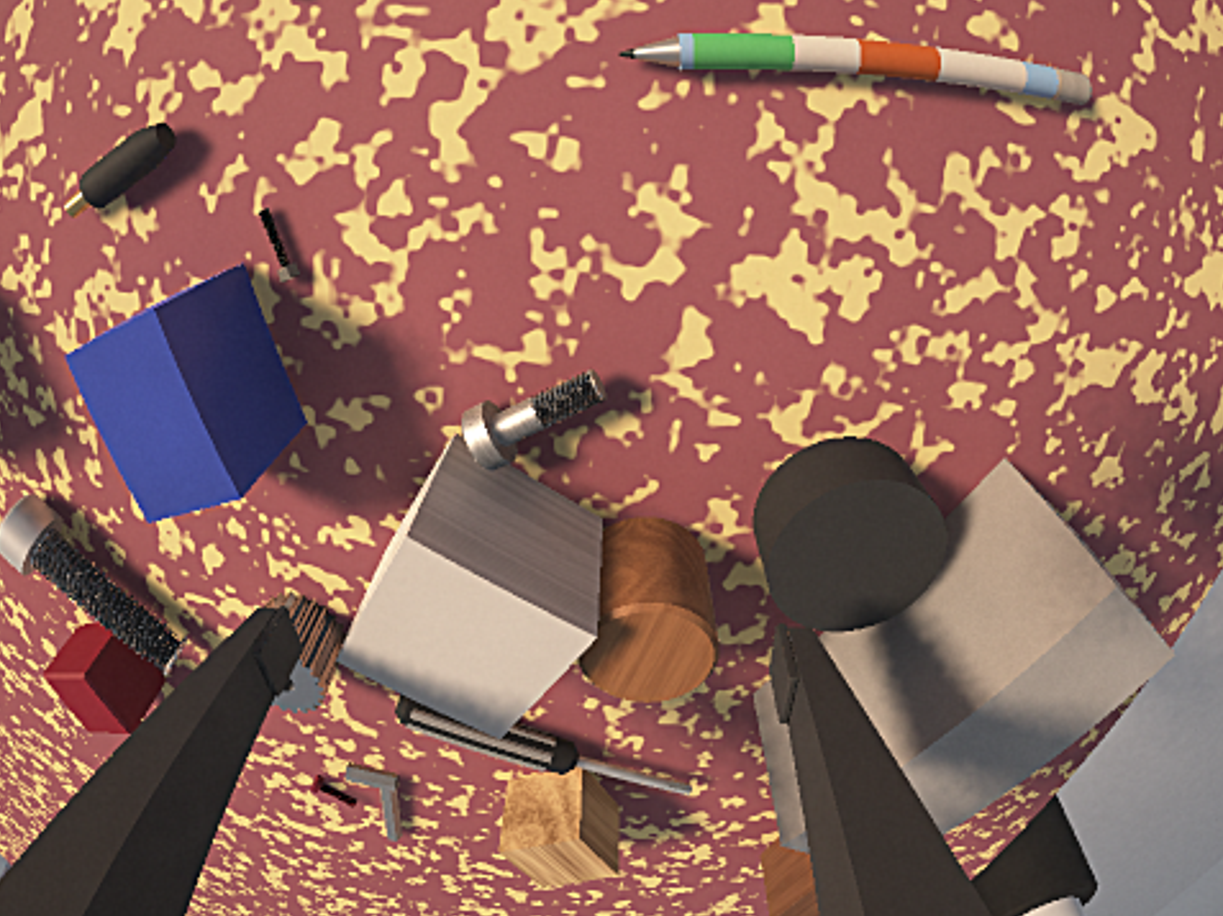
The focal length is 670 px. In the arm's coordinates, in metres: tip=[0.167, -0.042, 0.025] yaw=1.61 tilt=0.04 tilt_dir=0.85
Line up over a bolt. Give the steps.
Bolt: pixel (526, 419)
Going straight down, the gripper lands at: (539, 534)
Offset right in the picture: about 0.000 m
Offset up in the picture: about 0.038 m
Picture right, in the arm's axes = (cos(yaw), sin(yaw)) = (cos(1.61), sin(1.61)) = (-0.039, 0.999)
Picture up, in the arm's axes = (-sin(yaw), cos(yaw)) = (-0.999, -0.039)
Move = offset right * picture right + offset up * picture up = 0.000 * (-0.039, 0.999) + 0.038 * (-0.999, -0.039) = (-0.038, -0.001) m
New position = tip + move = (0.167, -0.042) + (-0.038, -0.001) = (0.129, -0.043) m
Length of the move = sqrt((-0.038)^2 + (-0.001)^2) = 0.038 m
Lined up already (within 0.02 m)? 0.038 >= 0.02, so no
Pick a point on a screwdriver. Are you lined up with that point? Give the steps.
Screwdriver: pixel (521, 747)
Going straight down, the gripper lands at: (539, 534)
Offset right in the picture: about -0.012 m
Offset up in the picture: about -0.078 m
Picture right, in the arm's axes = (cos(yaw), sin(yaw)) = (cos(1.61), sin(1.61)) = (-0.039, 0.999)
Picture up, in the arm's axes = (-sin(yaw), cos(yaw)) = (-0.999, -0.039)
Move = offset right * picture right + offset up * picture up = -0.012 * (-0.039, 0.999) + (-0.078) * (-0.999, -0.039) = (0.078, -0.009) m
New position = tip + move = (0.167, -0.042) + (0.078, -0.009) = (0.245, -0.051) m
Length of the move = sqrt(0.078^2 + (-0.009)^2) = 0.079 m
Lined up (within 0.02 m)? 0.079 >= 0.02, so no
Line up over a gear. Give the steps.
Gear: pixel (316, 658)
Going straight down, the gripper lands at: (539, 534)
Offset right in the picture: about -0.067 m
Offset up in the picture: about -0.032 m
Picture right, in the arm's axes = (cos(yaw), sin(yaw)) = (cos(1.61), sin(1.61)) = (-0.039, 0.999)
Picture up, in the arm's axes = (-sin(yaw), cos(yaw)) = (-0.999, -0.039)
Move = offset right * picture right + offset up * picture up = -0.067 * (-0.039, 0.999) + (-0.032) * (-0.999, -0.039) = (0.035, -0.066) m
New position = tip + move = (0.167, -0.042) + (0.035, -0.066) = (0.202, -0.108) m
Length of the move = sqrt(0.035^2 + (-0.066)^2) = 0.075 m
Lined up already (within 0.02 m)? 0.075 >= 0.02, so no
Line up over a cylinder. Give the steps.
Cylinder: pixel (652, 614)
Going straight down, the gripper lands at: (539, 534)
Offset right in the picture: about 0.028 m
Offset up in the picture: about 0.004 m
Picture right, in the arm's axes = (cos(yaw), sin(yaw)) = (cos(1.61), sin(1.61)) = (-0.039, 0.999)
Picture up, in the arm's axes = (-sin(yaw), cos(yaw)) = (-0.999, -0.039)
Move = offset right * picture right + offset up * picture up = 0.028 * (-0.039, 0.999) + 0.004 * (-0.999, -0.039) = (-0.005, 0.028) m
New position = tip + move = (0.167, -0.042) + (-0.005, 0.028) = (0.162, -0.014) m
Length of the move = sqrt((-0.005)^2 + 0.028^2) = 0.028 m
Lined up already (within 0.02 m)? 0.028 >= 0.02, so no
